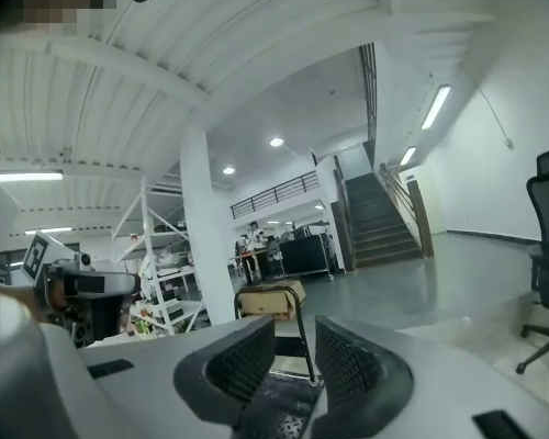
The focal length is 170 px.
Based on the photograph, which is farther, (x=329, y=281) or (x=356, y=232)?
(x=356, y=232)

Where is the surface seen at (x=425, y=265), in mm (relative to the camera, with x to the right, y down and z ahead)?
(2089, 596, 1715)

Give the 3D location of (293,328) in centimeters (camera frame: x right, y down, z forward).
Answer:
(15.8, 99.2, 131.9)

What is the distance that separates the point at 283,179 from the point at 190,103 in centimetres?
656.6

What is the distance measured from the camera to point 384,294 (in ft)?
4.555

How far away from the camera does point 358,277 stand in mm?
2215

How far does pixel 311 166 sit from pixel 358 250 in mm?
5517

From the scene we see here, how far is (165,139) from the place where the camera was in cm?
215.0

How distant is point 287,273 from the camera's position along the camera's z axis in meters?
2.890

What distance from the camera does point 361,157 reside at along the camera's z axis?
24.068 ft

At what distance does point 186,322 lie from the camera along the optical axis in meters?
1.672

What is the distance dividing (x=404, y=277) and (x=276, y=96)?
19.006 ft

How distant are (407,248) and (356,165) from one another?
241.95 inches

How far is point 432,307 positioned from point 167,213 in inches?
119.94

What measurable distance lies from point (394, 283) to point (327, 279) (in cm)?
116.7

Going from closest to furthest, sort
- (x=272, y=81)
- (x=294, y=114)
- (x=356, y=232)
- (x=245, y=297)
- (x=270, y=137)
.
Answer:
(x=272, y=81)
(x=245, y=297)
(x=356, y=232)
(x=294, y=114)
(x=270, y=137)

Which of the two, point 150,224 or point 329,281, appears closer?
point 150,224

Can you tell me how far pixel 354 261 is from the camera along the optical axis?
8.801 feet

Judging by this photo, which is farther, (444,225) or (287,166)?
(287,166)

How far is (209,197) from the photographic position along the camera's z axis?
1.831 m

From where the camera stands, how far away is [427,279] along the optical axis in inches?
51.85

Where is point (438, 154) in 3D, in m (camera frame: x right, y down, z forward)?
(3.587, -1.585, 2.614)

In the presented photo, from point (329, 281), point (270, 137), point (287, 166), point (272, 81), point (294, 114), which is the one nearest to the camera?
point (272, 81)
